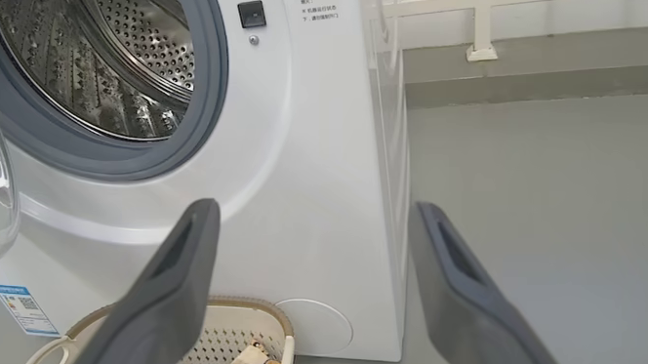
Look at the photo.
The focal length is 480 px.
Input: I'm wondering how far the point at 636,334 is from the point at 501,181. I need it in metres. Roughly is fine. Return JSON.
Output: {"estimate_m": 0.34}
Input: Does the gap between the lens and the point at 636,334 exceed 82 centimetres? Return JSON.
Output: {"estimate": false}
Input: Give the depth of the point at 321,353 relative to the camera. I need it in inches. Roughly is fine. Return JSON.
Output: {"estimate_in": 24}
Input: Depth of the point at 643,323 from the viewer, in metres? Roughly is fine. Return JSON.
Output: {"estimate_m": 0.62}
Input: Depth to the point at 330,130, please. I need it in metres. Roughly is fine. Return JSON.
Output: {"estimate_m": 0.42}
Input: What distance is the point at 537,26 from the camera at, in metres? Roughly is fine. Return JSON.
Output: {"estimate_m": 1.22}
